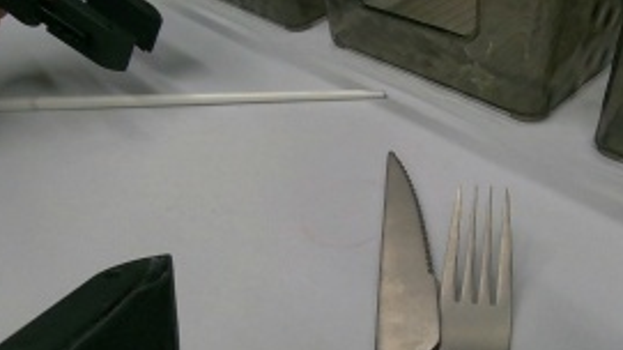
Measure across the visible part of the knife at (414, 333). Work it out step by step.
Physical size: about 1.9 cm
Edges: (378, 331), (437, 335)
Size in pixels = sqrt((437 - 378)^2 + (335 - 331)^2) = 59 px
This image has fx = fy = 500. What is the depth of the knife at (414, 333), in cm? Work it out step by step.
Depth = focal length * physical size / size in pixels = 500 * 1.9 / 59 = 16.1 cm
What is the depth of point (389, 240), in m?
0.189
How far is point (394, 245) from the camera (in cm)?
18.7
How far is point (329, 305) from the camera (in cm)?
17.5
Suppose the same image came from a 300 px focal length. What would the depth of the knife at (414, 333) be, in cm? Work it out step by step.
Depth = focal length * physical size / size in pixels = 300 * 1.9 / 59 = 9.7 cm
